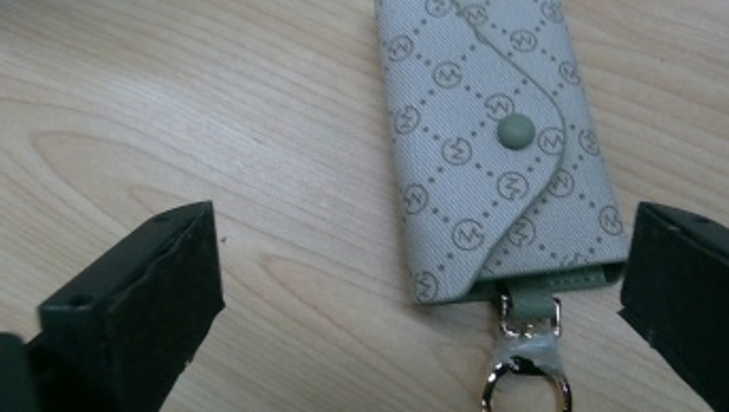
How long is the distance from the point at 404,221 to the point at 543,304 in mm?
45

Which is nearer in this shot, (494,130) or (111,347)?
(111,347)

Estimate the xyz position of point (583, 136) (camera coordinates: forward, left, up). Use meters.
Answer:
(0.133, -0.065, 0.020)

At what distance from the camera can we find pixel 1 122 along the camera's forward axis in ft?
0.517

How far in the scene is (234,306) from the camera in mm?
141

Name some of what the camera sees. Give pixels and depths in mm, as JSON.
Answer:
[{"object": "key case", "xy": [496, 136], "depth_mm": 129}]

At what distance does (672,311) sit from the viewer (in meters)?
0.077

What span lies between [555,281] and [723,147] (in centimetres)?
8.1

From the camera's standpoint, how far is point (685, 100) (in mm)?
157

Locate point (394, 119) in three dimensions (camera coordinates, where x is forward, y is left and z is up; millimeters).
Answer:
(138, -9, 26)

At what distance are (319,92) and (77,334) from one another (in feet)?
0.382

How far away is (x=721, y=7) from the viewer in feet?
0.548

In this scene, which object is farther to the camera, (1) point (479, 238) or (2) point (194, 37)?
(2) point (194, 37)

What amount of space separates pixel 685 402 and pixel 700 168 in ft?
0.246

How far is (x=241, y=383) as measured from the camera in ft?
0.444

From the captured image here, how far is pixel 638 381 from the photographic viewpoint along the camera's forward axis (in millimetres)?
134

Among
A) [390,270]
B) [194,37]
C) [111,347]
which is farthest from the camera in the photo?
[194,37]

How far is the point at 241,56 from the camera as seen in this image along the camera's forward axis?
163 millimetres
